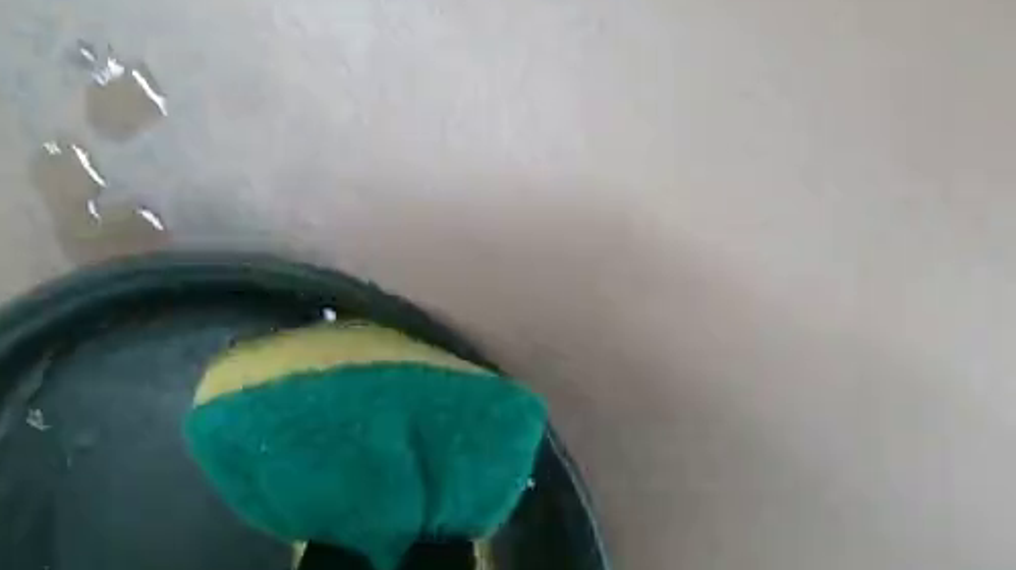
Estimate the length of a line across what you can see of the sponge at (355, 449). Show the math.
True span ≈ 4.0 cm
Edges: (319, 541), (402, 335)
Apparent span = √((402 − 319)² + (541 − 335)²) = 222 px
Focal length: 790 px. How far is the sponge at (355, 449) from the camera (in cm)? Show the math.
Distance = focal length × true span ÷ apparent span = 790 × 4.0 ÷ 222 = 14.2 cm
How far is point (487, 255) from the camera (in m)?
0.174
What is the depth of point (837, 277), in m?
0.171
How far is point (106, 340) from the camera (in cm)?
17.4
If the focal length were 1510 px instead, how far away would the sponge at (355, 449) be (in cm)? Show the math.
Distance = focal length × true span ÷ apparent span = 1510 × 4.0 ÷ 222 = 27.2 cm
